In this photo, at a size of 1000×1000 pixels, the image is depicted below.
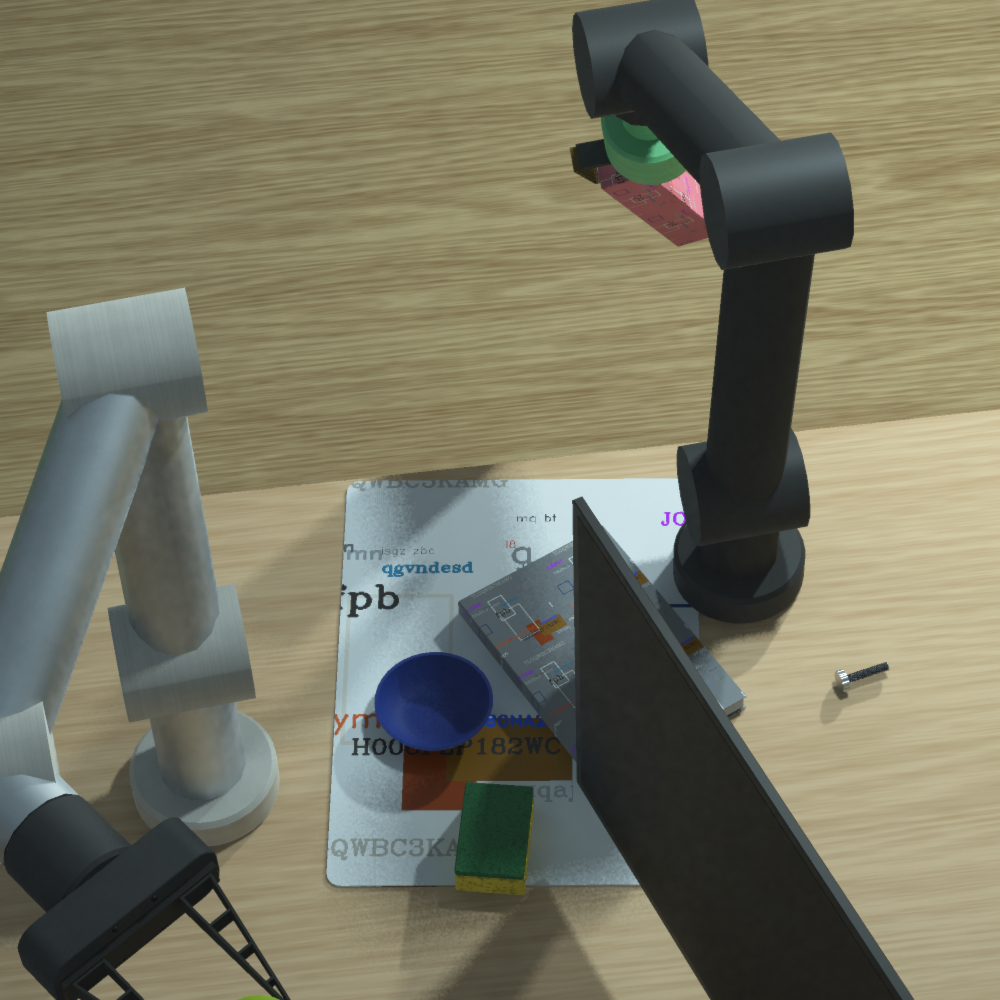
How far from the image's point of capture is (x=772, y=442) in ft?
8.35

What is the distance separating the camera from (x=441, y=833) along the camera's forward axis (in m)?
2.60

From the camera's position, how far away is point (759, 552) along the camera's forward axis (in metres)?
2.68

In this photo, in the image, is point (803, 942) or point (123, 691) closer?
point (803, 942)

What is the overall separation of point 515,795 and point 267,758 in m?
0.21

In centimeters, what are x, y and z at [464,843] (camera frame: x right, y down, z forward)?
(-2.9, 28.0, 255.5)

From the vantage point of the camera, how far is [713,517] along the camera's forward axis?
8.581 ft

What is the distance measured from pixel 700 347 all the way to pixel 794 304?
5.141 feet

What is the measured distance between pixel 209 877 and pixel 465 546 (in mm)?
684

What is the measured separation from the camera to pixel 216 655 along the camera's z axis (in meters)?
2.44

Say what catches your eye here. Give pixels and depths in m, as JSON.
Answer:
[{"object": "bolt", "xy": [858, 675], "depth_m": 2.671}]

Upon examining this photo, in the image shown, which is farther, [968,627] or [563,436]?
[563,436]

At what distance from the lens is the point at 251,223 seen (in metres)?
4.10

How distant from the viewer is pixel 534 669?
8.780ft

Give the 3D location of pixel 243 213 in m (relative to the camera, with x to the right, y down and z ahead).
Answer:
(-0.336, -0.375, 4.111)

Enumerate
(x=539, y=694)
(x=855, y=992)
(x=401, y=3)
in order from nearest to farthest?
(x=855, y=992), (x=539, y=694), (x=401, y=3)

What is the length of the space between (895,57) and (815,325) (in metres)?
0.50

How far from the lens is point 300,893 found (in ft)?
8.43
